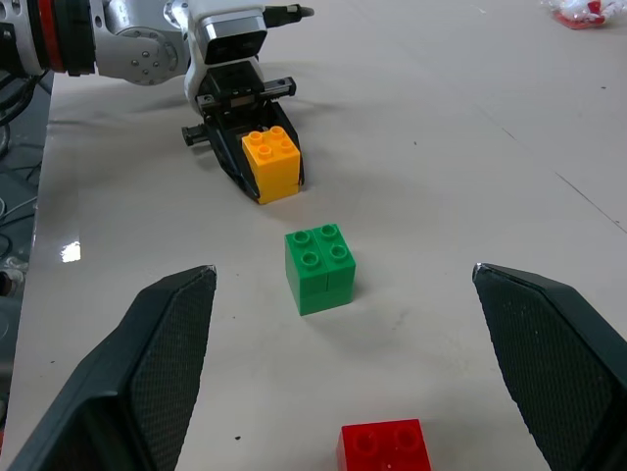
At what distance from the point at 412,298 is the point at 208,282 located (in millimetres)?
155

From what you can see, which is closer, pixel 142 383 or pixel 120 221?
pixel 142 383

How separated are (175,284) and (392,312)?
15.9 centimetres

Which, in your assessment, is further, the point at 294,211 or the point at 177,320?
the point at 294,211

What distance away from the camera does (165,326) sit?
0.069 m

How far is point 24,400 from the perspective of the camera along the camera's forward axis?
0.187 m

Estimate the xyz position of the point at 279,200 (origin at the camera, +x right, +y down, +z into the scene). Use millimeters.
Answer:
(-20, -24, 277)

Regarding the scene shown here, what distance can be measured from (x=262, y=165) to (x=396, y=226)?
97 millimetres

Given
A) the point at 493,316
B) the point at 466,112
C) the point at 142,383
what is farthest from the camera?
the point at 466,112

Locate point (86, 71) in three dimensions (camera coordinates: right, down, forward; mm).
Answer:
(-170, -126, 294)

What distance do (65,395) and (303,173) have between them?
0.758 ft

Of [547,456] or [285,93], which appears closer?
[547,456]

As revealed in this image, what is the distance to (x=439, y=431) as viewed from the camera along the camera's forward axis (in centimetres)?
17.1

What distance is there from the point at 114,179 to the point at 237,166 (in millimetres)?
100

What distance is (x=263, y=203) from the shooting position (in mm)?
273

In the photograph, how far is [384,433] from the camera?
0.457 ft

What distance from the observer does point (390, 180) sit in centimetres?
29.2

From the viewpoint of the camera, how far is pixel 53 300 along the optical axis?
0.223 meters

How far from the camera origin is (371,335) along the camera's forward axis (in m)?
0.209

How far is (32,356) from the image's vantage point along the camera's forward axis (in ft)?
0.660

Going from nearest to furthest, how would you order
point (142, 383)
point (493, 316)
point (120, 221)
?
point (142, 383) < point (493, 316) < point (120, 221)

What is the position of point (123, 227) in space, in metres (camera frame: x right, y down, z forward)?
(-0.124, -0.005, 0.259)

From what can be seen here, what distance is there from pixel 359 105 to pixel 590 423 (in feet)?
1.101
